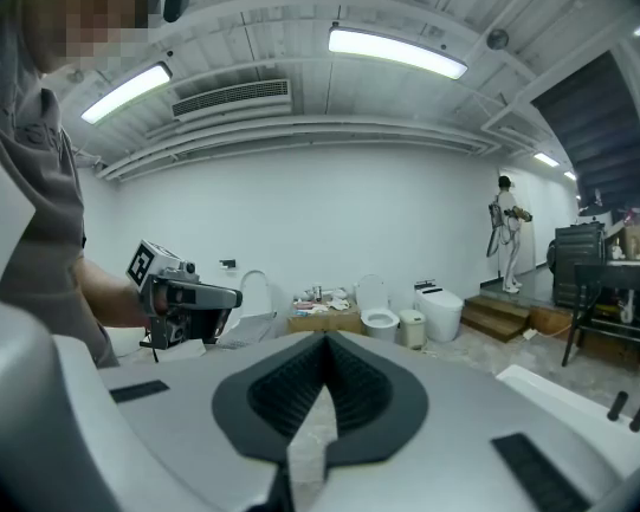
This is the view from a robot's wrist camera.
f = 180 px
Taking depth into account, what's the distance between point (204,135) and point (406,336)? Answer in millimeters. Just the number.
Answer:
3005
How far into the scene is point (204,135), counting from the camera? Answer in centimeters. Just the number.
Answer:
153.2
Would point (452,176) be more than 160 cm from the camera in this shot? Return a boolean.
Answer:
True
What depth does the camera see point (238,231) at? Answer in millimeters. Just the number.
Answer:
2020
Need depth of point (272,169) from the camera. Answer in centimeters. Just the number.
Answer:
202.0
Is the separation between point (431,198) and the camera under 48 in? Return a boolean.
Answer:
False
